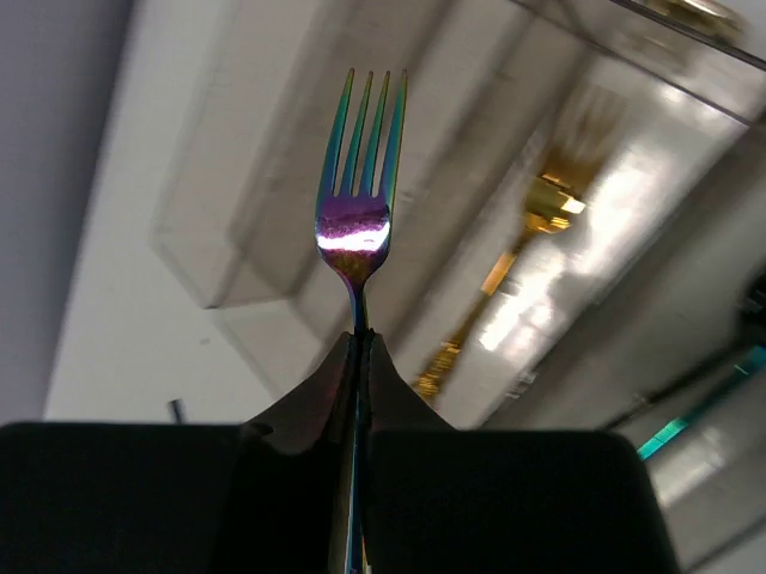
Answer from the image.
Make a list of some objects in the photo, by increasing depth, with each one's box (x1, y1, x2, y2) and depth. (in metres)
1. black utensil: [598, 269, 766, 430]; 0.181 m
2. gold fork: [414, 85, 625, 403]; 0.209 m

